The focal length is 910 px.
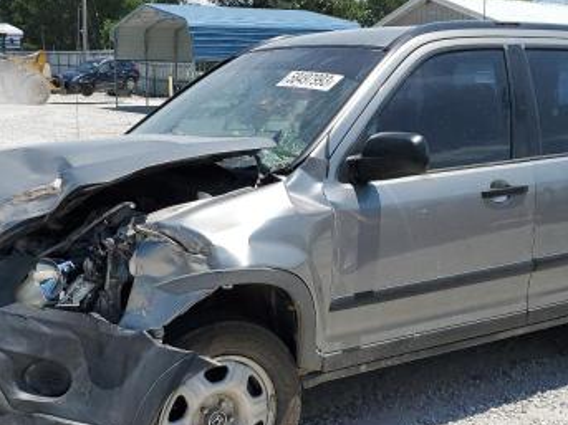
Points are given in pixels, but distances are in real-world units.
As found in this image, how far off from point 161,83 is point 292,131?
36685mm

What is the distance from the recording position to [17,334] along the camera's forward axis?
10.9ft

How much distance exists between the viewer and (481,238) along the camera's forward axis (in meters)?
4.29

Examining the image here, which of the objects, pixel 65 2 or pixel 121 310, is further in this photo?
pixel 65 2

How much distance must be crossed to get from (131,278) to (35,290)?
1.28 ft

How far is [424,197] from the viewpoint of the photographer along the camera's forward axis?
4092 mm

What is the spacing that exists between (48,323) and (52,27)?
82.2 m

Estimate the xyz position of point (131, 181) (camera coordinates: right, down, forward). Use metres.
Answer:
(-0.63, -0.13, 3.83)

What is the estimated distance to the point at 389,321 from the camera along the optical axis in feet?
13.3

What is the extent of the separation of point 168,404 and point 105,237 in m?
0.68

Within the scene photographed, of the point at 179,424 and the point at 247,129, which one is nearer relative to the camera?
the point at 179,424

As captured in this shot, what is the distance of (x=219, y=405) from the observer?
141 inches

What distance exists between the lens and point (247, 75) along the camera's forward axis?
4858mm

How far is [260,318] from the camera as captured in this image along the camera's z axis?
3.82 meters

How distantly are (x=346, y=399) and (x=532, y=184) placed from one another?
149 centimetres

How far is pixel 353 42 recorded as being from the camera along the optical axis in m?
4.53

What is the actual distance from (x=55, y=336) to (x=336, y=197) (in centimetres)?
129

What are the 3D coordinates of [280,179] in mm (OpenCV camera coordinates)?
(-13, -137, 3825)

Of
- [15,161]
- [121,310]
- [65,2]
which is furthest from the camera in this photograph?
[65,2]

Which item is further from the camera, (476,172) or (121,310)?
(476,172)

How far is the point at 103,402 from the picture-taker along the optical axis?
3265mm

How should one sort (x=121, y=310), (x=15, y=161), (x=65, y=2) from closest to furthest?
1. (x=121, y=310)
2. (x=15, y=161)
3. (x=65, y=2)

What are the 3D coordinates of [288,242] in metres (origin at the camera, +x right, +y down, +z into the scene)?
(0.02, 0.12, 3.67)
